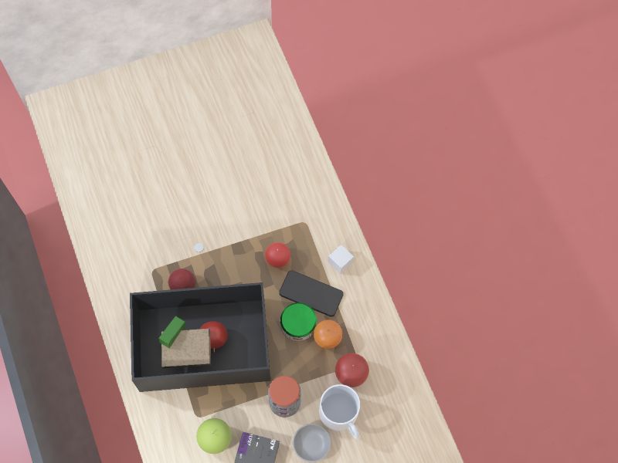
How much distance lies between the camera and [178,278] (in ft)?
7.401

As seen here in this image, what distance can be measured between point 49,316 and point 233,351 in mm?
837

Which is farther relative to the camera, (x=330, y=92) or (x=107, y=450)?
(x=330, y=92)

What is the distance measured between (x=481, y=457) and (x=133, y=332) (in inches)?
48.45

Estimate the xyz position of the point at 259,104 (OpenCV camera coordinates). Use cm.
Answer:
(-12.6, -32.7, 249.9)

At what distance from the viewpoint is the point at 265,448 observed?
2150 mm

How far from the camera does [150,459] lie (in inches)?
85.29

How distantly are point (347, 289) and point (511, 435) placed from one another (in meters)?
0.901

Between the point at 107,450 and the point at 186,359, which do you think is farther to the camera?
the point at 107,450

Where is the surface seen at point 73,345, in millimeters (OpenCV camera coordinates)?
(-720, 349, 2973)

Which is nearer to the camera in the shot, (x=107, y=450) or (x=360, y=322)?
(x=360, y=322)

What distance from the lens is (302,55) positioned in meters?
3.361

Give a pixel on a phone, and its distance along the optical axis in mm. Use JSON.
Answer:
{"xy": [311, 293], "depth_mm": 2306}

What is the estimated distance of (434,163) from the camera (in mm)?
3218

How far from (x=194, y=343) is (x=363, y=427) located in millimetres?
427

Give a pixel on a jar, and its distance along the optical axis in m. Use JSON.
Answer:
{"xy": [284, 396], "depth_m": 2.096}

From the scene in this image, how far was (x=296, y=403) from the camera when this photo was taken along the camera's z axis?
211.0 centimetres

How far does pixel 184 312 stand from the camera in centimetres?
228.9

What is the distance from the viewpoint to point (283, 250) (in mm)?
2297
